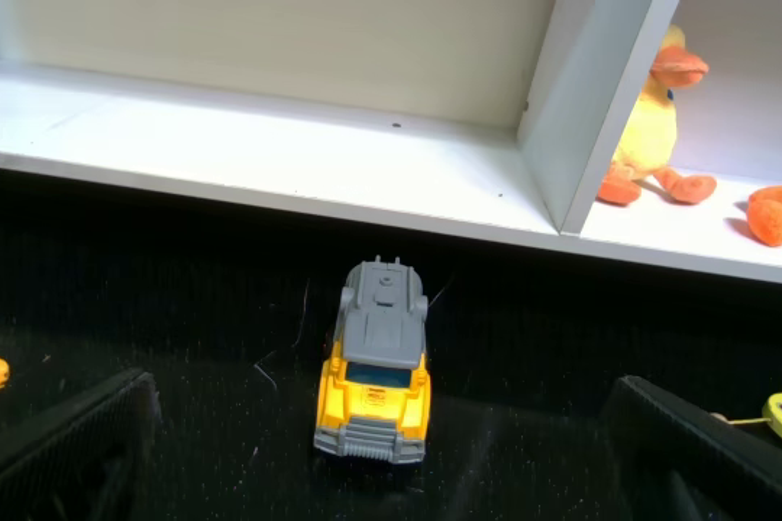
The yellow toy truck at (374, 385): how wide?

About 5.0 centimetres, judging by the image.

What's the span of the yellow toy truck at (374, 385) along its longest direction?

I'd say 10.8 centimetres.

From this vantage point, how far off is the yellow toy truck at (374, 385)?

About 23.5 centimetres.

